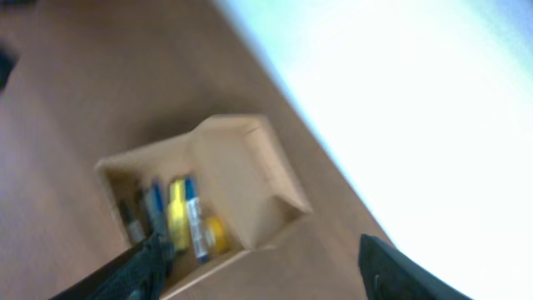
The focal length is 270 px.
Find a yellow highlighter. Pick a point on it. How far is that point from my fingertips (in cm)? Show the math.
Where the fingertips would meet: pixel (263, 248), depth ≈ 9.5 cm
Yellow highlighter: pixel (176, 212), depth ≈ 44.2 cm
Ahead = object depth - fingertip depth = 44.2 - 9.5 = 34.7 cm
Right of the fingertips ≈ -14.2 cm
Down from the fingertips ≈ 6.8 cm
Straight-line distance = √(ahead² + right² + down²) = √(34.7² + (-14.2)² + 6.8²) = 38.1 cm
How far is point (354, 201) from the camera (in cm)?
59.3
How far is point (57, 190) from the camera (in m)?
0.403
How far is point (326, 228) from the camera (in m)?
0.545
